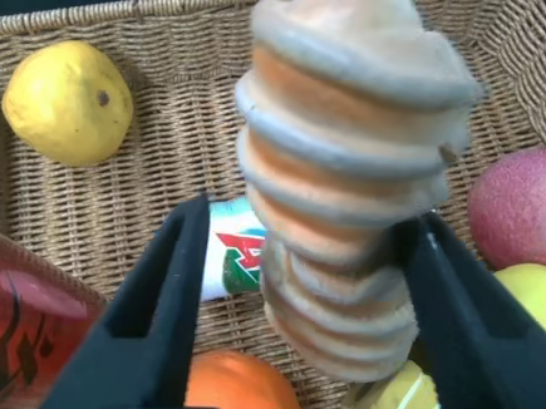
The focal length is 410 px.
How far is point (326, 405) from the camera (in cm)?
22.4
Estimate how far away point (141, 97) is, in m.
0.298
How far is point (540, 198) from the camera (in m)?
0.205
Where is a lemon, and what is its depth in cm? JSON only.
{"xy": [67, 100], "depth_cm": 22.7}
